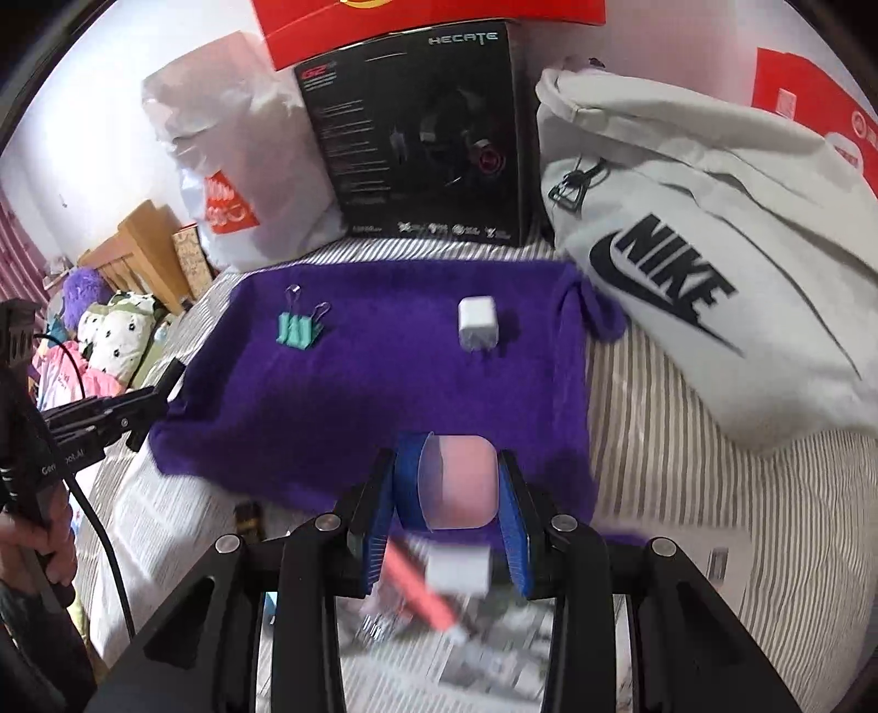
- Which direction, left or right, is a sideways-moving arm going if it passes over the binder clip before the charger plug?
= right
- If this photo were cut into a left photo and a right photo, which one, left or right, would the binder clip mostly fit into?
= left
